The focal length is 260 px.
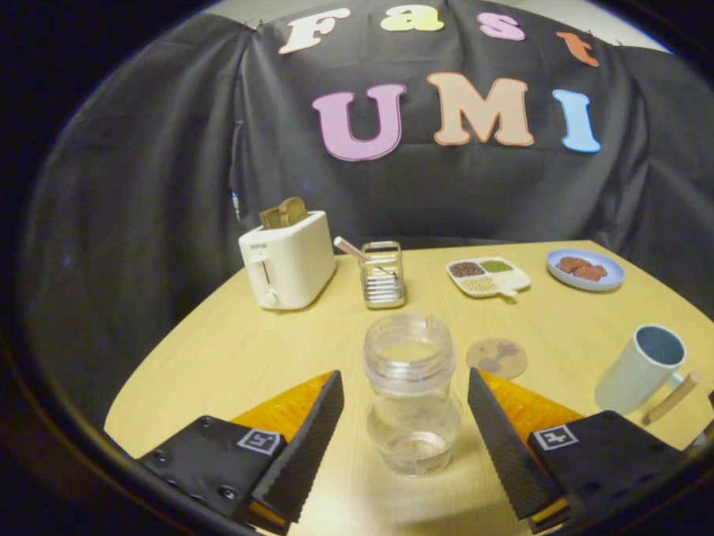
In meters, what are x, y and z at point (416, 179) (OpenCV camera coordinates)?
(0.157, -0.290, 0.683)

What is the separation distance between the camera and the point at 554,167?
58.3 cm

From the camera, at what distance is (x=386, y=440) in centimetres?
12.5

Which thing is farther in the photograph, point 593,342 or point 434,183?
point 434,183

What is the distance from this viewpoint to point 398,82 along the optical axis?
566mm

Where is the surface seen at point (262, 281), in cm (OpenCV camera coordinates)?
(-16.4, 2.5, 43.2)

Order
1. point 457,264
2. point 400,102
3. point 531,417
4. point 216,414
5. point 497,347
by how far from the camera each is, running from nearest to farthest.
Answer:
point 531,417 < point 216,414 < point 497,347 < point 457,264 < point 400,102

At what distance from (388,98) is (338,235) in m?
0.500

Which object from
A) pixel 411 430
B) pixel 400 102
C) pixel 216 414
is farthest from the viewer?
pixel 400 102

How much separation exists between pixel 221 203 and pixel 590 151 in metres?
1.246

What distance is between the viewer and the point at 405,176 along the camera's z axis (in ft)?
2.246

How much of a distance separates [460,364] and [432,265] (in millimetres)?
299

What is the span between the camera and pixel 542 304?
364 millimetres

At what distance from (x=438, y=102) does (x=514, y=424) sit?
2.663 ft

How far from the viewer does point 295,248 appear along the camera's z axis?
42.1 cm

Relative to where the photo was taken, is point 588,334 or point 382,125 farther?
point 382,125

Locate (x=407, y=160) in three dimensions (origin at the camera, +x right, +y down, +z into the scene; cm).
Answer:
(12.7, -34.6, 66.4)

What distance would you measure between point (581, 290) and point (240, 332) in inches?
25.62

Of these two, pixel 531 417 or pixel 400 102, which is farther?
pixel 400 102

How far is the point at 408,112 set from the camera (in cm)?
60.3

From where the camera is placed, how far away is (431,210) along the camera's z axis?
712 mm

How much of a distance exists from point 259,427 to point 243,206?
83.0 cm

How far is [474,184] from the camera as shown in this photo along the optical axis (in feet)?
2.161
